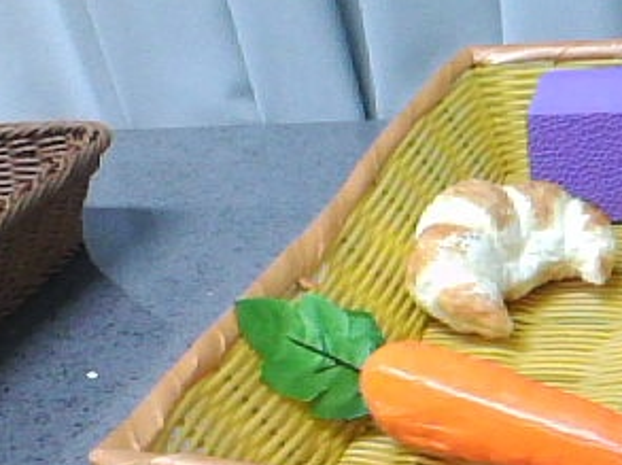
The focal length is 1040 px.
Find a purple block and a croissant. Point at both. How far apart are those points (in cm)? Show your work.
Purple block: pixel (589, 117), depth ≈ 50.6 cm
Croissant: pixel (491, 240), depth ≈ 46.7 cm
Difference across the image ≈ 8.1 cm
Depth difference = 50.6 − 46.7 = 3.9 cm
Straight-line distance = √(difference across the image² + depth difference²) = √(8.1² + 3.9²) = 9.0 cm
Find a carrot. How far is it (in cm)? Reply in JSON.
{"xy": [448, 404], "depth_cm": 37.5}
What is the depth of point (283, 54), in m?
0.75
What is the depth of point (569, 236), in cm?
48.0
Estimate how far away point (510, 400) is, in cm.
37.1
